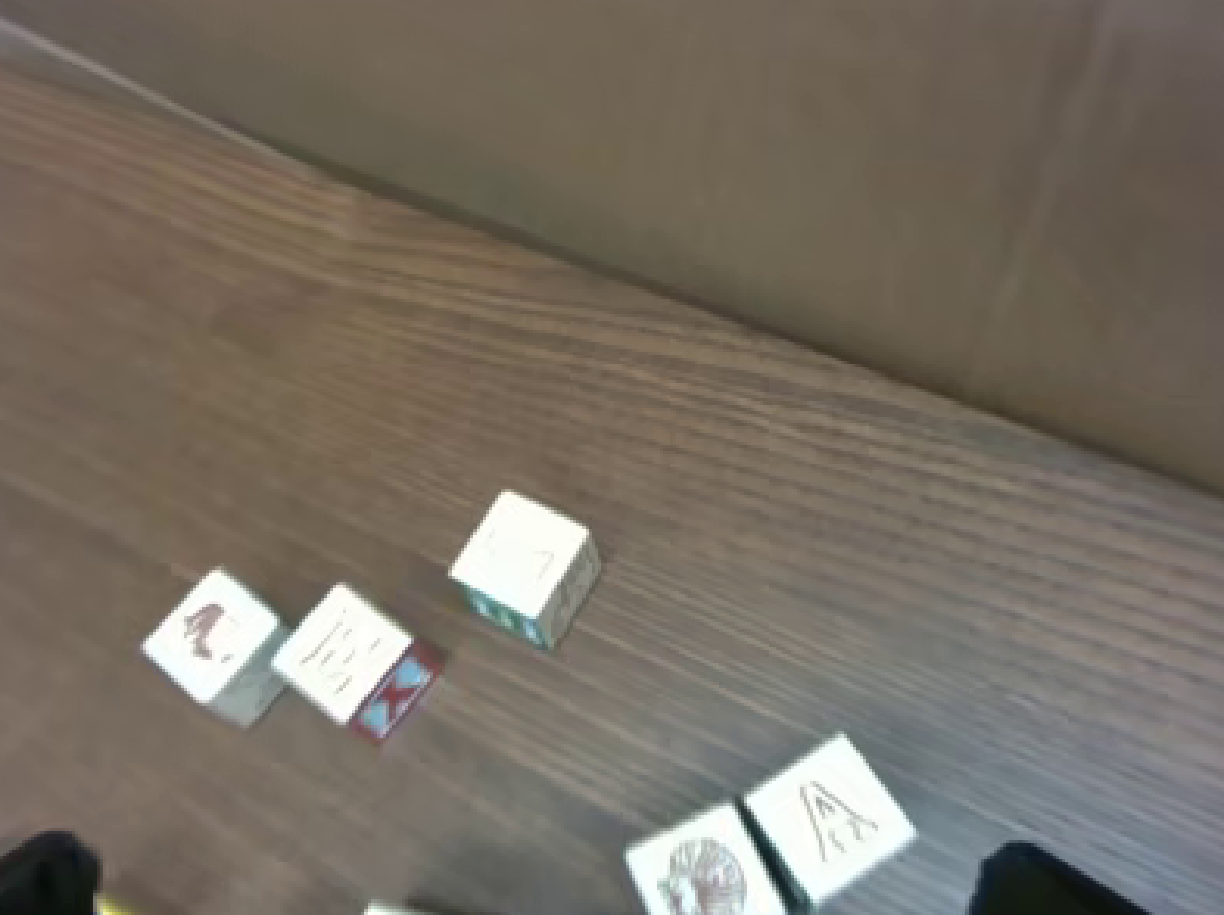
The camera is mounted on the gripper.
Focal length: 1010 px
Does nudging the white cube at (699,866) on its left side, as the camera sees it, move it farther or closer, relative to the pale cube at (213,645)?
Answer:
farther
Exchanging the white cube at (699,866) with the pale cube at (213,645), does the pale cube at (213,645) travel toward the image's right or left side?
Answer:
right
